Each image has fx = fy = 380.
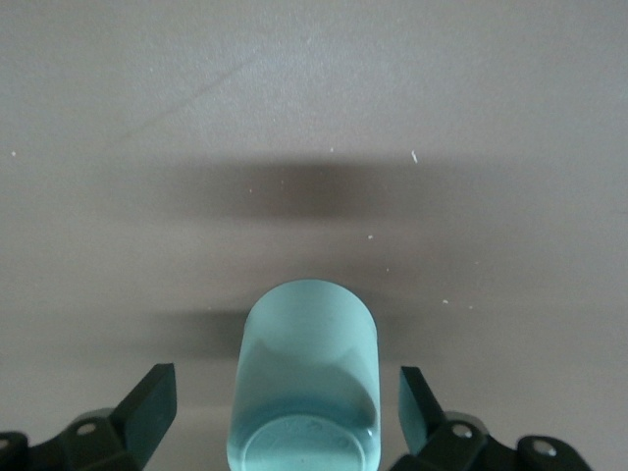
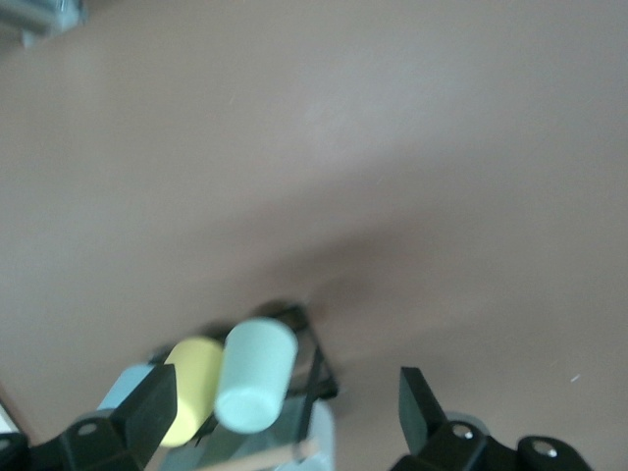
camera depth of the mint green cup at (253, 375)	34 cm
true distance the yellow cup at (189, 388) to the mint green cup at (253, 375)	7 cm
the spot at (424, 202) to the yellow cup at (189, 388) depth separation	8 cm
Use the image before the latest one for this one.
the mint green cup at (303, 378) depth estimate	13 cm
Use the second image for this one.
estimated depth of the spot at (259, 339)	37 cm
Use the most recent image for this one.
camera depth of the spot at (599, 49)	38 cm
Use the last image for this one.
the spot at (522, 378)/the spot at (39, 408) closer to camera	the spot at (522, 378)
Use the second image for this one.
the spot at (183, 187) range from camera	46 cm
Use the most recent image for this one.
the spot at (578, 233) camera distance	43 cm
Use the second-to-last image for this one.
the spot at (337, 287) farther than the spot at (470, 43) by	3 cm
